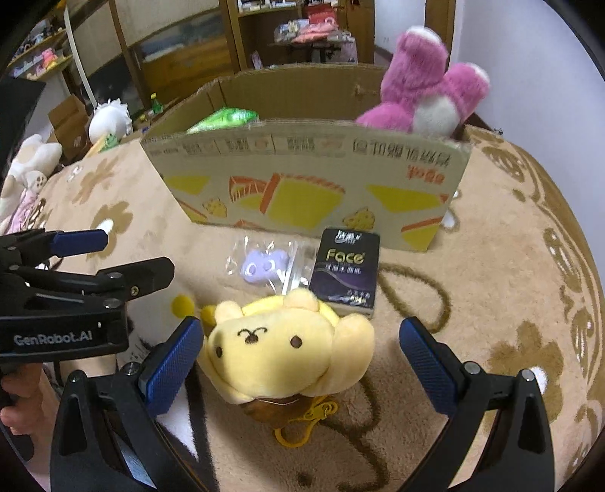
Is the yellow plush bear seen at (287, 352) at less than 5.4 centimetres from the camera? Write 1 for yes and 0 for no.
0

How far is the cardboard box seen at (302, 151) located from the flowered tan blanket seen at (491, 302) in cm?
~19.0 centimetres

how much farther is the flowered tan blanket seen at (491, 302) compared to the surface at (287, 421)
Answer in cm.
~3.2 centimetres

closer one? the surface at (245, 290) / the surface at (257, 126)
the surface at (257, 126)

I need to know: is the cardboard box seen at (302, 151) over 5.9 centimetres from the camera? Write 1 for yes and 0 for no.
1

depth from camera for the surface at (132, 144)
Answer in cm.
~40.0 centimetres

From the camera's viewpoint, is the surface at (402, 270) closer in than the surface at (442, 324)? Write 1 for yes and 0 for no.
0

